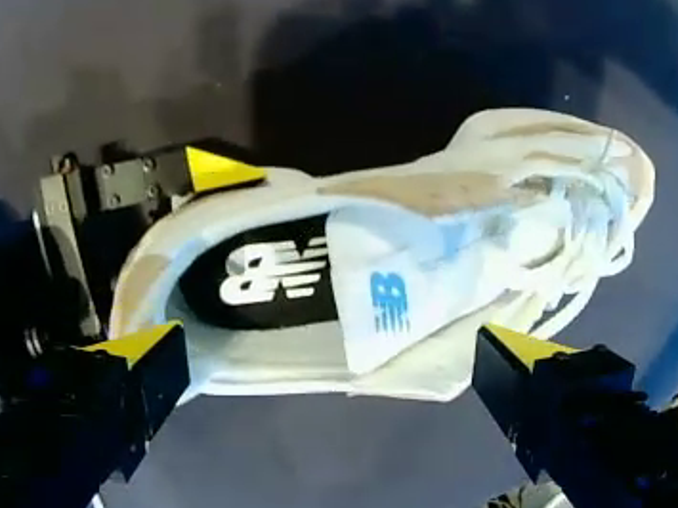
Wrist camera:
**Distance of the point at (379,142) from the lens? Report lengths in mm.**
I'd estimate 212 mm.

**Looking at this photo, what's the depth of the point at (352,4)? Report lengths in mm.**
Roughly 183 mm from the viewpoint.

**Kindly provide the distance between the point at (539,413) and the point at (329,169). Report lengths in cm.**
My estimate is 17.1 cm.

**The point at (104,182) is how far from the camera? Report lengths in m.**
Estimated at 0.158 m.

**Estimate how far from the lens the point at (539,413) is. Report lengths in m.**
It's 0.073 m away.

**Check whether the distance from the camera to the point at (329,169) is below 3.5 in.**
Nope

